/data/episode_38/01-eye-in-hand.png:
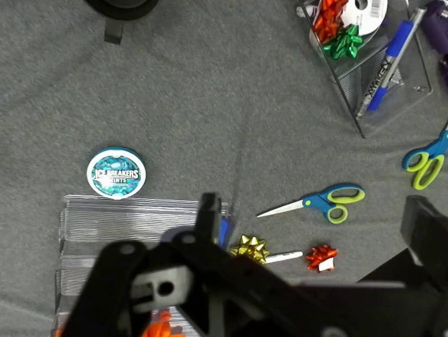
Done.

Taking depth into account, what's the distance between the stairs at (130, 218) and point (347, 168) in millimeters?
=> about 378 mm
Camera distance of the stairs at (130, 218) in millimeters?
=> about 550 mm
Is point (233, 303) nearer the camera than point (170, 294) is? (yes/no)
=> yes
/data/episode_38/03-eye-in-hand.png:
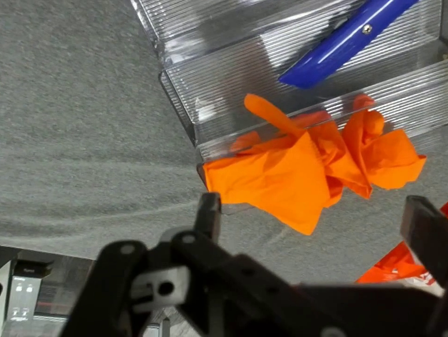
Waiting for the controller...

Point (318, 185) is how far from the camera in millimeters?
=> about 272 mm
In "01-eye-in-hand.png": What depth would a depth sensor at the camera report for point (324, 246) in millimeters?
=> about 667 mm
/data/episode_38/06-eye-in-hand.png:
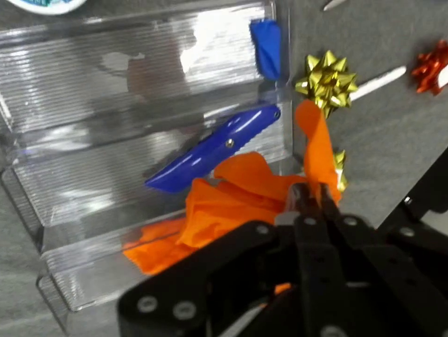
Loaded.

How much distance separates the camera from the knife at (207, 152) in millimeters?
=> about 318 mm
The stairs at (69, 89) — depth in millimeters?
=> about 300 mm
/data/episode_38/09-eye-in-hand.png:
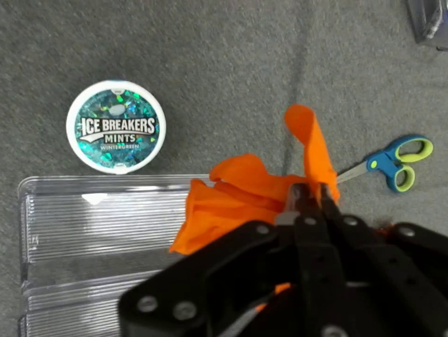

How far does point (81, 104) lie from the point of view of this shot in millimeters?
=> about 268 mm
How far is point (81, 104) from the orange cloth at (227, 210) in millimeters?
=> about 161 mm
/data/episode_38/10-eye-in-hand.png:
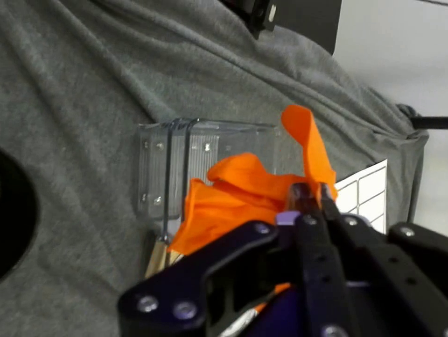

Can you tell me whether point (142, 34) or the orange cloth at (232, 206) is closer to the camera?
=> the orange cloth at (232, 206)
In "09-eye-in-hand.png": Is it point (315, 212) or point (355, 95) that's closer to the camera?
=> point (315, 212)
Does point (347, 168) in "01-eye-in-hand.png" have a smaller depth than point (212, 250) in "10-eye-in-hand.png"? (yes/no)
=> no
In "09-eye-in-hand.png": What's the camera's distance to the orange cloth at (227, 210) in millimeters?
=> about 173 mm
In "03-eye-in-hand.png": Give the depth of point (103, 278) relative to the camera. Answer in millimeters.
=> about 96 mm
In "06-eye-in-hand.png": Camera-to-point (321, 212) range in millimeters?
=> about 136 mm
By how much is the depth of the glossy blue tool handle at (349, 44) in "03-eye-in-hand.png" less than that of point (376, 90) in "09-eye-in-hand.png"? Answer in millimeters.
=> 115 mm
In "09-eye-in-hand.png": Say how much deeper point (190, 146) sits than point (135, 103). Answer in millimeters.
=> about 51 mm
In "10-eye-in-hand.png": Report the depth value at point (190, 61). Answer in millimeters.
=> about 332 mm
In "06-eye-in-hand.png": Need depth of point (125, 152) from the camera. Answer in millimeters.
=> about 333 mm
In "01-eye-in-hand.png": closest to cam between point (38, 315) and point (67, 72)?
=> point (67, 72)
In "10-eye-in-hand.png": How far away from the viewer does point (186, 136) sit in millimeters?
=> about 253 mm
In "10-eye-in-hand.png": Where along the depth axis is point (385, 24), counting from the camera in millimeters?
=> about 826 mm
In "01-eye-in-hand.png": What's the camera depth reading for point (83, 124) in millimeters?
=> about 473 mm
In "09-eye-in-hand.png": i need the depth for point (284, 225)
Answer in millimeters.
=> about 132 mm
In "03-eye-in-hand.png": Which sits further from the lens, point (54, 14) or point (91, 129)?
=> point (91, 129)
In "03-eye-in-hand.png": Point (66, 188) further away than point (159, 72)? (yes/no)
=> yes
